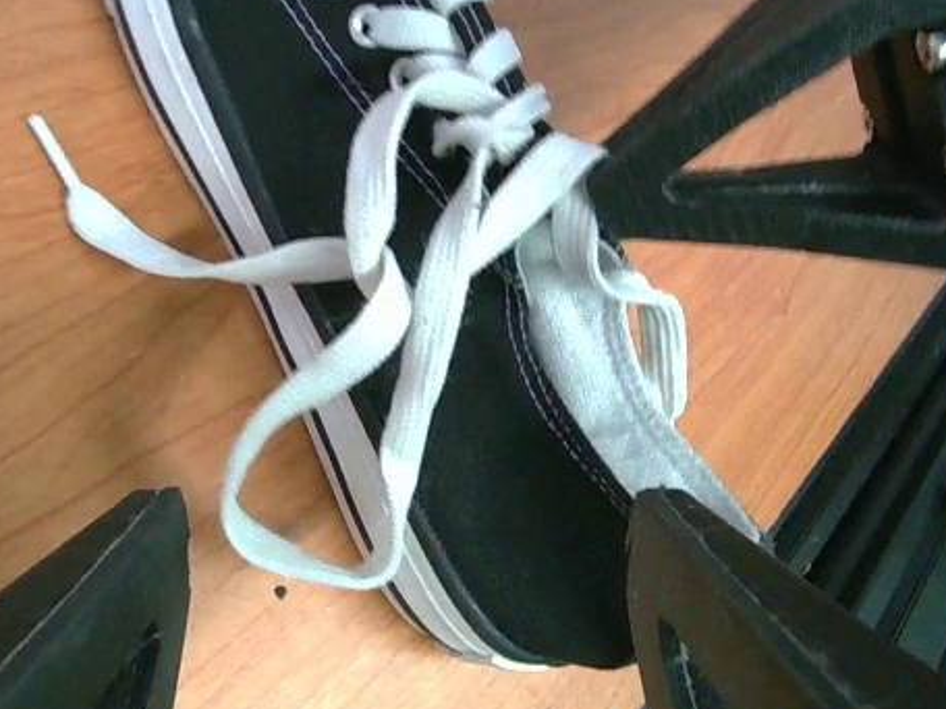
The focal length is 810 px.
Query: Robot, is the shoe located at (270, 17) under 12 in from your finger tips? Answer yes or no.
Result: Yes.
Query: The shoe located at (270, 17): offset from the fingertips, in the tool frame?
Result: 1.2 in to the left, 1.6 in up and 4.5 in forward.
